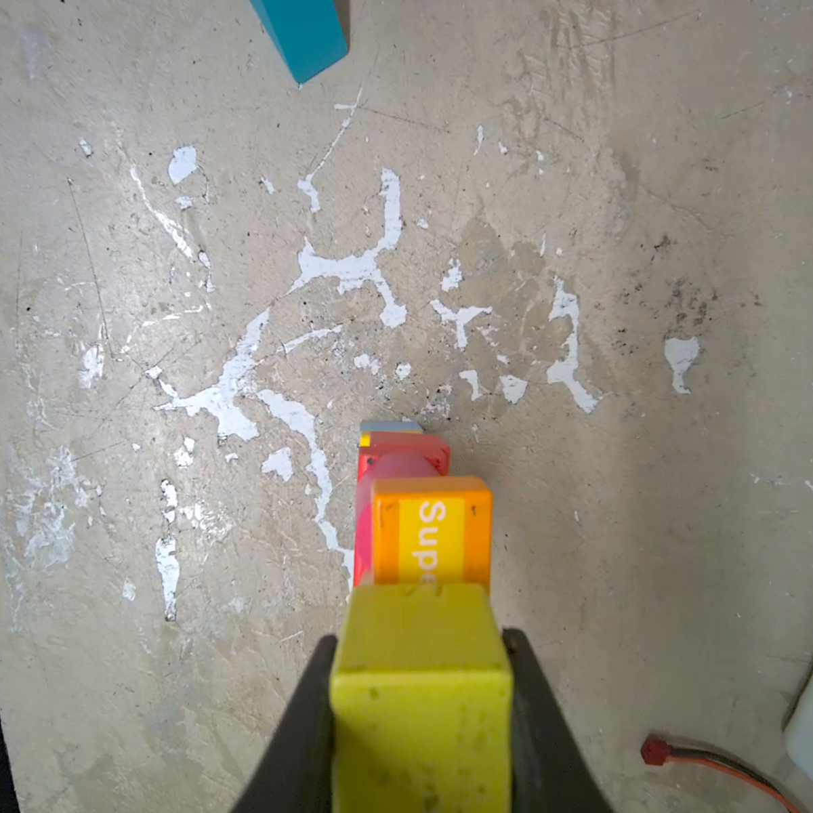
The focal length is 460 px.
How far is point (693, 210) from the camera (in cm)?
24.8
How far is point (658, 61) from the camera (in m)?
0.238
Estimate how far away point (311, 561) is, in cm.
24.2
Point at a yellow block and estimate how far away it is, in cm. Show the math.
Pixel: (422, 681)
Edge pixels: (330, 698), (511, 698)
Size in pixels = 511 - 330 = 181 px
True size ~ 2.9 cm
Distance from the camera = focal length * true size / size in pixels = 460 * 2.9 / 181 = 7.4 cm
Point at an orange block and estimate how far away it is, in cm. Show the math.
Pixel: (431, 517)
Edge pixels: (372, 531), (490, 533)
Size in pixels = sqrt((490 - 372)**2 + (533 - 531)**2) = 118 px
True size ~ 2.7 cm
Distance from the camera = focal length * true size / size in pixels = 460 * 2.7 / 118 = 10.5 cm
